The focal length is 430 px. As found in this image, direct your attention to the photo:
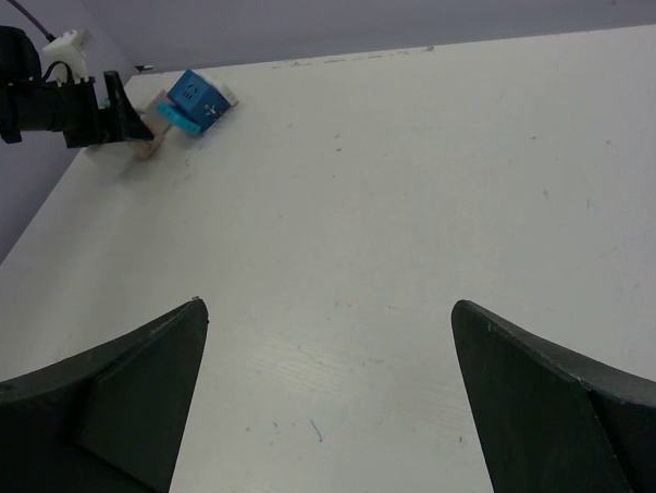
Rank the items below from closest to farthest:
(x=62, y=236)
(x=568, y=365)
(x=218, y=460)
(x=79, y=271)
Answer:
(x=568, y=365), (x=218, y=460), (x=79, y=271), (x=62, y=236)

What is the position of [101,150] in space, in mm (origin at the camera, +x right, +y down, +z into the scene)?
(-429, -181, 816)

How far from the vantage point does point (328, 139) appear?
61.4cm

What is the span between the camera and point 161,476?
110 millimetres

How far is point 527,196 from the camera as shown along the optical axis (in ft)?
1.512

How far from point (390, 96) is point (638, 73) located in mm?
299

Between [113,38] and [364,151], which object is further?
[113,38]

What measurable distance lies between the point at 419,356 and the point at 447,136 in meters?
0.285

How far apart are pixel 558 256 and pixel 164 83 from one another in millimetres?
792

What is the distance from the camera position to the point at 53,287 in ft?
2.160

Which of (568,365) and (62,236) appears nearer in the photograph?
(568,365)

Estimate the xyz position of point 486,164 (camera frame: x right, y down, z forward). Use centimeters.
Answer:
(18.6, -9.5, 50.0)

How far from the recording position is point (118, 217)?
27.23 inches

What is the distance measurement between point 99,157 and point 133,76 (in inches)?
10.87

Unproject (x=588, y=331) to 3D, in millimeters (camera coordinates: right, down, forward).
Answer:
(231, 75, 372)

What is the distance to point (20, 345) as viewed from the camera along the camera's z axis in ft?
2.031

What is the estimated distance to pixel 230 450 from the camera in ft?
1.409

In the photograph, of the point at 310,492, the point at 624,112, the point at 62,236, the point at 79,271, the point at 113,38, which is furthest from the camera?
the point at 113,38

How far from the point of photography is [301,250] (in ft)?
1.733

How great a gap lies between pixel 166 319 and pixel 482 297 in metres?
0.360

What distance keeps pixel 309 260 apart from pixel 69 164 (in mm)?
635

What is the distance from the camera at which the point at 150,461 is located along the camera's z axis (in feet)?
0.341

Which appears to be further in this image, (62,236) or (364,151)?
(62,236)
